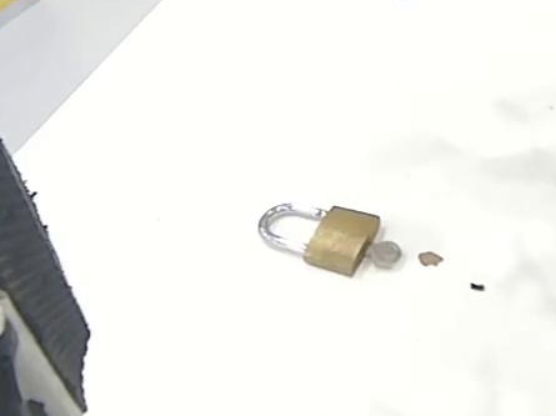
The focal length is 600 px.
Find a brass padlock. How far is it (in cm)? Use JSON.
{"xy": [345, 235], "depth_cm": 36.1}
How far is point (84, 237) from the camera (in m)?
0.407
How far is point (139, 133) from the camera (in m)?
0.496
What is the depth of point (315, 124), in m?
0.472
